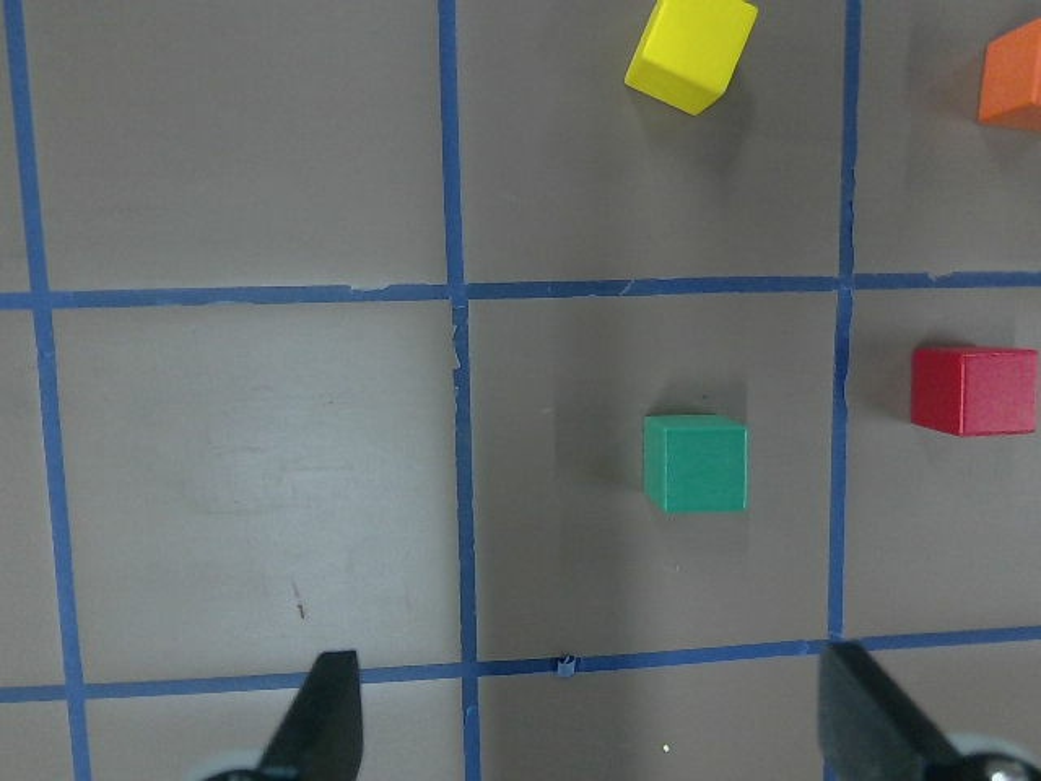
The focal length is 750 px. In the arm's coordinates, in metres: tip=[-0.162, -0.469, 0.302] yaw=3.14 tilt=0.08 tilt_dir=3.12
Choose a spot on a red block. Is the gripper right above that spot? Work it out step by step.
Red block: at (970, 391)
Going straight down, the gripper lands at: (505, 432)
Gap right in the picture ≈ 0.268 m
Gap up in the picture ≈ 0.026 m
Picture right, in the arm's axes = (cos(yaw), sin(yaw)) = (cos(3.14), sin(3.14)) = (-1.000, 0.002)
Picture up, in the arm's axes = (-sin(yaw), cos(yaw)) = (-0.002, -1.000)
Move = gap right × picture right + gap up × picture up = 0.268 × (-1.000, 0.002) + 0.026 × (-0.002, -1.000) = (-0.268, -0.025) m
Target = tip + move = (-0.162, -0.469) + (-0.268, -0.025) = (-0.430, -0.494) m
Length of the move = √((-0.268)² + (-0.025)²) = 0.269 m
Lined up (within 0.02 m)? 0.269 ≥ 0.02, so no
